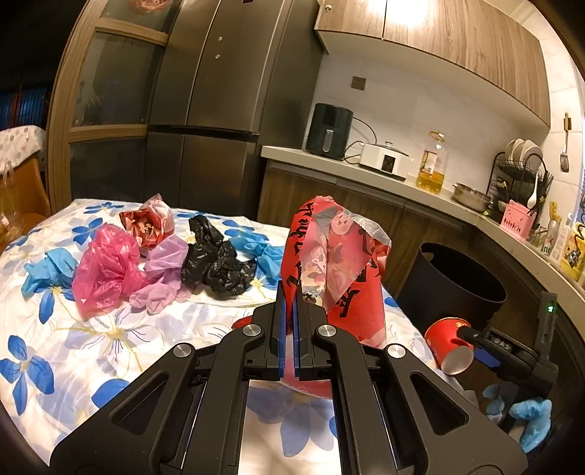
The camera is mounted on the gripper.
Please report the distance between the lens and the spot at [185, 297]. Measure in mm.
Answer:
235 mm
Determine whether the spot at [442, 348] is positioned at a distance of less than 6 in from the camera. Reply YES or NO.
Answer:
NO
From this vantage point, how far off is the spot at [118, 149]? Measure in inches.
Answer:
35.4 in
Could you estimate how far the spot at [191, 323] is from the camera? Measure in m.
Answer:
0.206 m
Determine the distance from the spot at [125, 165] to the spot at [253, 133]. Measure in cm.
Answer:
81.9 cm
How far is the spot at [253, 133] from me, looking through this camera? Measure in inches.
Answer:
32.6 in
